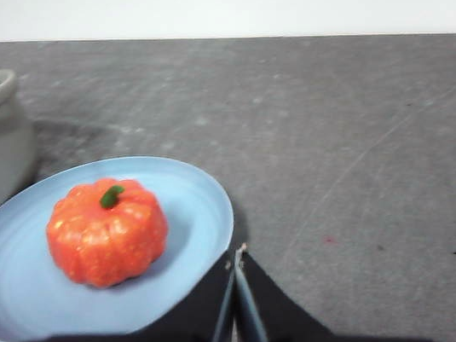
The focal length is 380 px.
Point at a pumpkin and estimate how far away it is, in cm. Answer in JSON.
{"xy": [106, 232], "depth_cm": 24.5}
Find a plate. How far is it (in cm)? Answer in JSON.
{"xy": [8, 281], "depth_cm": 28.2}
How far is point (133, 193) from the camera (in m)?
0.273
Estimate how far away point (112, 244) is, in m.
0.244
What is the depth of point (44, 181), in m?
0.346
